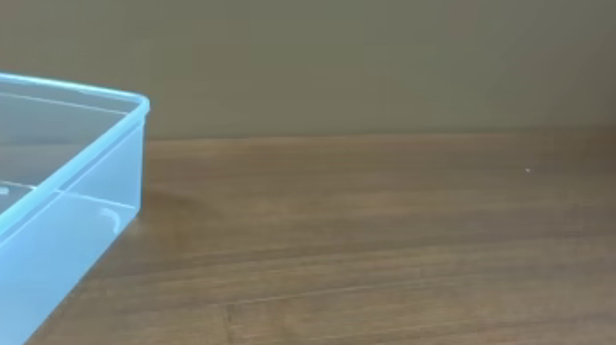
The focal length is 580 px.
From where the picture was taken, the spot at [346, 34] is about 631 millimeters away.
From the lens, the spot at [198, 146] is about 606 millimeters away.
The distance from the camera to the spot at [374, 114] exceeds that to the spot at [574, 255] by 198 millimeters.
